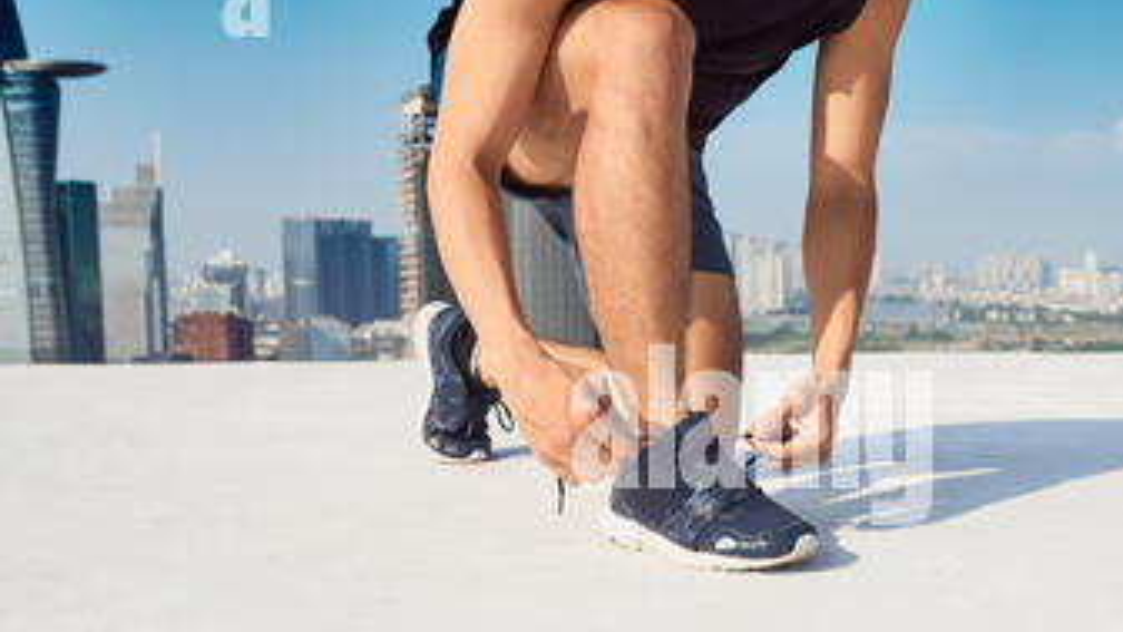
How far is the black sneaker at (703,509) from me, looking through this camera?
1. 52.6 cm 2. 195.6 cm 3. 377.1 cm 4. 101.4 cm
2.
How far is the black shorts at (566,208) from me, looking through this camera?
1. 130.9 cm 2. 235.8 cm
2.
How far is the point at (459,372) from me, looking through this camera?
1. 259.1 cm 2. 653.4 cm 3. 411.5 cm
1.
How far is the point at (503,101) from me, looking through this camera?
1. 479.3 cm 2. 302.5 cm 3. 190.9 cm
3.
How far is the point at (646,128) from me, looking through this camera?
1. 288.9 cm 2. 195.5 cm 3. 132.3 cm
2.
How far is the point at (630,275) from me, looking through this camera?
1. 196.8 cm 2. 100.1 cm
1.
